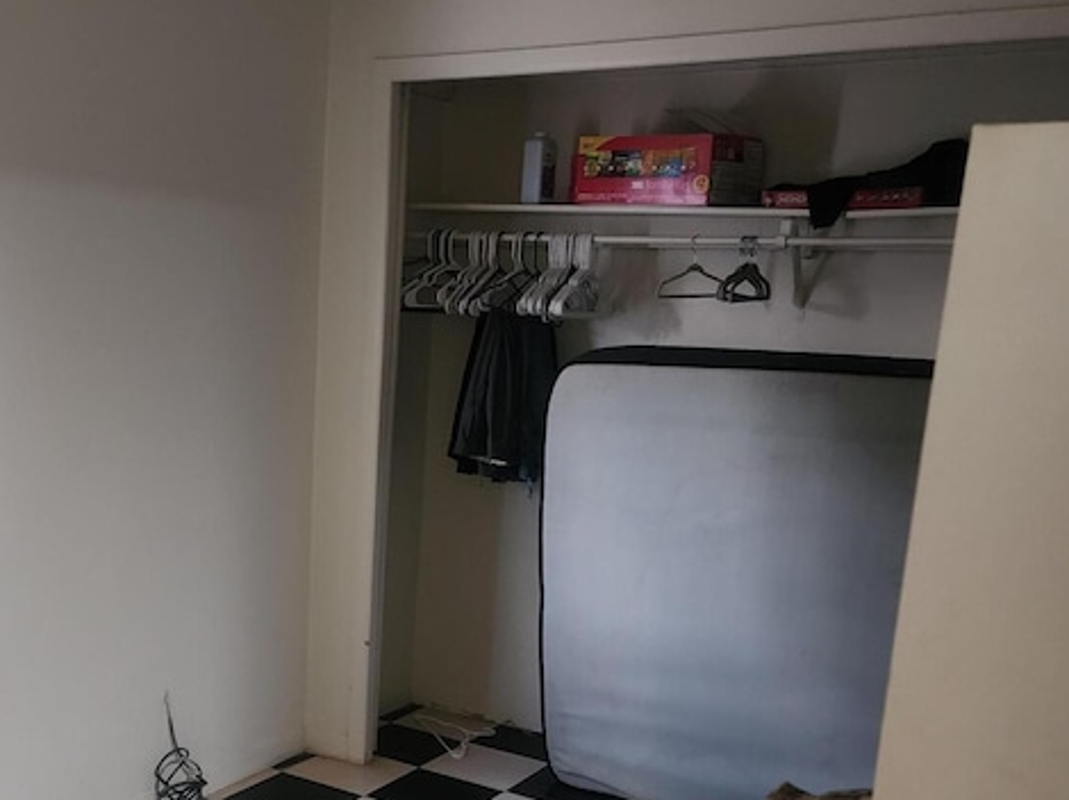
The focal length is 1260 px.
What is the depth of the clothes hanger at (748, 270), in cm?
364.1
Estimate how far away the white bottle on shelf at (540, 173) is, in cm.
382.6
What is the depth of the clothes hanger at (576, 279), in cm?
377.7
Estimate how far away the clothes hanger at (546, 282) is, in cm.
381.1
